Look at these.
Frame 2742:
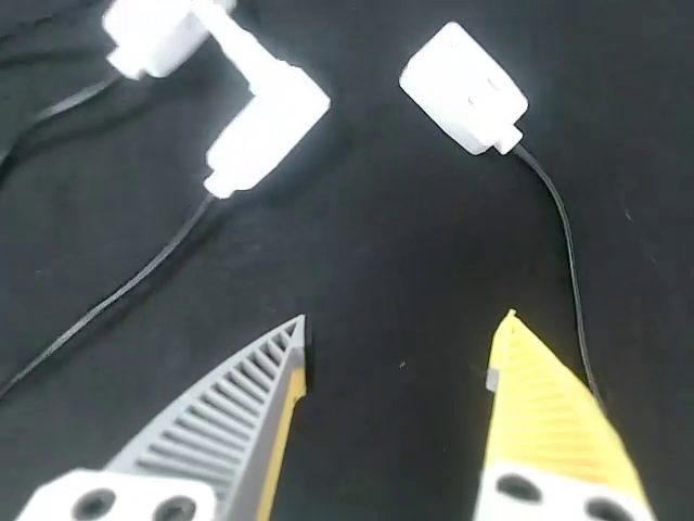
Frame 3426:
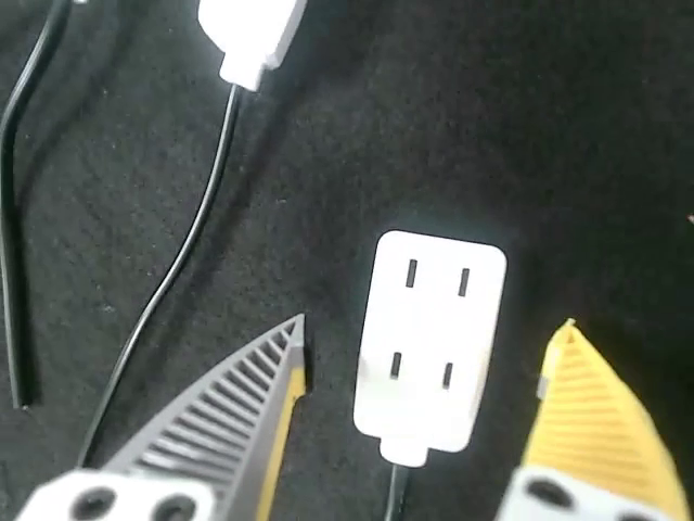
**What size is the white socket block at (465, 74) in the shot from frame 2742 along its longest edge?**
Approximately 5.7 cm.

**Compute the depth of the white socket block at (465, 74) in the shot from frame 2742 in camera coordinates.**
The camera is 20.8 cm from the white socket block at (465, 74) in the shot from frame 2742.

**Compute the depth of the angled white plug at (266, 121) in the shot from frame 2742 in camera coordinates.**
18.7 cm.

